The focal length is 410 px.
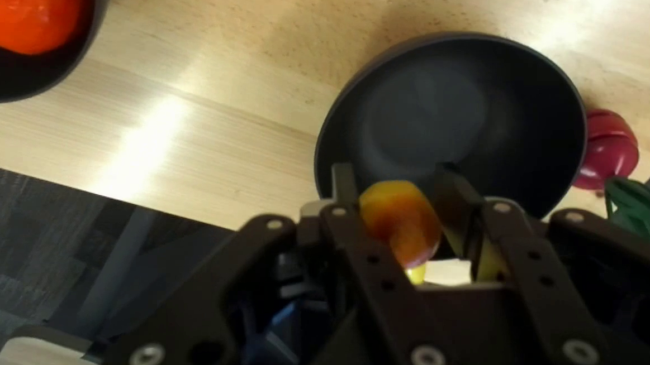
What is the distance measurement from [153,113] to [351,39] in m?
0.16

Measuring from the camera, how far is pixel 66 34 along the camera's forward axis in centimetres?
22.1

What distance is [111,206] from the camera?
1.49 m

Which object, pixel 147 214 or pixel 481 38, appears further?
pixel 147 214

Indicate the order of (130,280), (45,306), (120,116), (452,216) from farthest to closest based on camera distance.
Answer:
(45,306), (130,280), (120,116), (452,216)

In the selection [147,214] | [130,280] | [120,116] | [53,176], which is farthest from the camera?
[130,280]

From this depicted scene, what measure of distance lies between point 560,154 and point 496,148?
47 millimetres

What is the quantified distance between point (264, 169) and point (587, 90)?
25.2 cm

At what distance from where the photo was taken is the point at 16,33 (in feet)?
0.68

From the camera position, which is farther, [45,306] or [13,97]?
[45,306]

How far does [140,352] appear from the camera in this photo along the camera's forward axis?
0.248 feet

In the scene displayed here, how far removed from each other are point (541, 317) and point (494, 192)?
0.24 meters

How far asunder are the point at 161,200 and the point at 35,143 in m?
0.10

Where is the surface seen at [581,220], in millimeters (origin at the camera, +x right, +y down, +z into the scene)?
(75, 11, 118)

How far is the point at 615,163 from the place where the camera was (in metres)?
0.27

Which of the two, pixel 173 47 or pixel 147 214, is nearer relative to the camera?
pixel 173 47

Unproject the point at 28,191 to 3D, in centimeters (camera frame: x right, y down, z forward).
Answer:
(-102.2, 3.0, 144.8)

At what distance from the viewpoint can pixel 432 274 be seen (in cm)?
41.1

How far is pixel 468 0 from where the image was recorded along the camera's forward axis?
0.846ft

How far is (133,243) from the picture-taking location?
1151 millimetres

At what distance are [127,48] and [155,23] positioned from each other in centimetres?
2.8

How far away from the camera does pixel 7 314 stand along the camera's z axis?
186.4 cm

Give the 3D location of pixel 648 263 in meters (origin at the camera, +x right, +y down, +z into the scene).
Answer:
(0.079, 0.020, 0.099)
